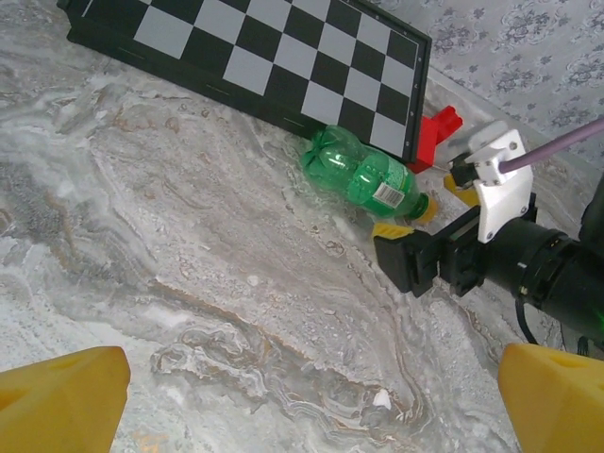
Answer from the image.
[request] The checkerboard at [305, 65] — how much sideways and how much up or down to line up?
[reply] Translate 7 millimetres to the left and 58 millimetres up.
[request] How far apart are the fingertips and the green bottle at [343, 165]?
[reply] Roughly 272 millimetres.
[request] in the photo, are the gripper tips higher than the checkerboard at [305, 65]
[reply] No.
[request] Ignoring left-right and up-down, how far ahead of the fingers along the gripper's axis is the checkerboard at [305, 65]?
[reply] I'd say 343 millimetres.
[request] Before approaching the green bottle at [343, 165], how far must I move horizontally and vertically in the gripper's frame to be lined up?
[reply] To line the gripper up with the green bottle at [343, 165] in its own frame, it should move 30 millimetres to the right and 26 millimetres down.
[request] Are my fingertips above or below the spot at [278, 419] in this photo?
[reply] The fingertips appear above the spot at [278, 419] in the photo.
